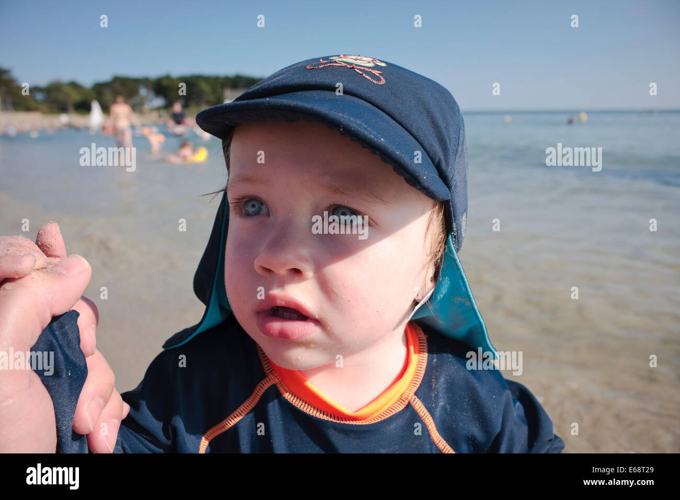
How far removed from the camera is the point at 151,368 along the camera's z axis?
142 centimetres

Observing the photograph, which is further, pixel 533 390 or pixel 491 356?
pixel 533 390

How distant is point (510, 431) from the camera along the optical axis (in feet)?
4.71

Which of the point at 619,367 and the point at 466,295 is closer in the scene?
the point at 466,295

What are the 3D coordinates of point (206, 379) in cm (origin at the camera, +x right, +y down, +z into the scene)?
(-42, 41, 142)

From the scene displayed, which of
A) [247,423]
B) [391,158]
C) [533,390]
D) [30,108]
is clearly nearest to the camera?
[391,158]

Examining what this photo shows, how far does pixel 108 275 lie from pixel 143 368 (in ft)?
4.62

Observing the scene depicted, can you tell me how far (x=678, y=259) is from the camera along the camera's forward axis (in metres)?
3.98

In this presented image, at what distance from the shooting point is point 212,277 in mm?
1485

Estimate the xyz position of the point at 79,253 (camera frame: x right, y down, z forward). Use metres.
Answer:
(-2.34, 0.04, 4.03)

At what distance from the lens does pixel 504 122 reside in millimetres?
42625

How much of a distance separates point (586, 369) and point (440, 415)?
1605 mm

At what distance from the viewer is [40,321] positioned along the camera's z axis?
2.91 ft

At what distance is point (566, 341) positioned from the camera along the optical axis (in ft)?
9.25

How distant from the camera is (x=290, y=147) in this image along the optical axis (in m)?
1.12

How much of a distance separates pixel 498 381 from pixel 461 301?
1.00 feet

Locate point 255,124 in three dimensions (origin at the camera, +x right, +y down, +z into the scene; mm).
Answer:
(-225, -334, 1196)

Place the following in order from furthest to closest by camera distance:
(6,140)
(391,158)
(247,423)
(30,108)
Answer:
(30,108)
(6,140)
(247,423)
(391,158)

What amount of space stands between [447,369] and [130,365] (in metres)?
1.94

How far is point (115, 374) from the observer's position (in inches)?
100.0

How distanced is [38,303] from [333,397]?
0.85 metres

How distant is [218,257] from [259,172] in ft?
1.44

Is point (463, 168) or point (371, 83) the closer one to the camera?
point (371, 83)
